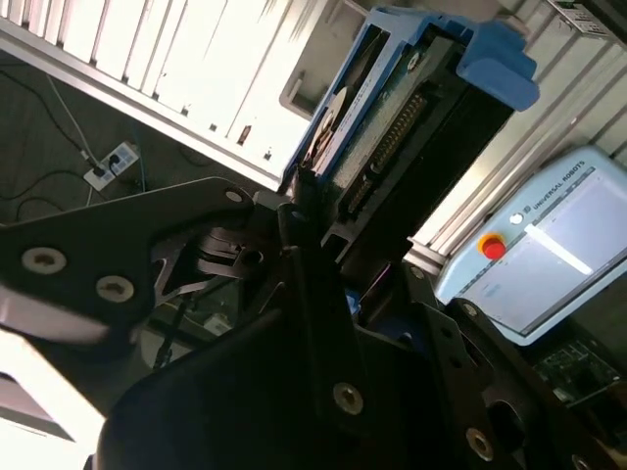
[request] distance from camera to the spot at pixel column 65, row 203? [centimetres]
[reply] 151.6
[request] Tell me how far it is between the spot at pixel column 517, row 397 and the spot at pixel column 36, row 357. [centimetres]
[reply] 10.3
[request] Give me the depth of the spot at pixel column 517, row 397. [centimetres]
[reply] 9.5
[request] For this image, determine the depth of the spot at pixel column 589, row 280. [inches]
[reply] 23.1
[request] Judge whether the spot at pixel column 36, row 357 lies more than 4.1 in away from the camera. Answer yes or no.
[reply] no
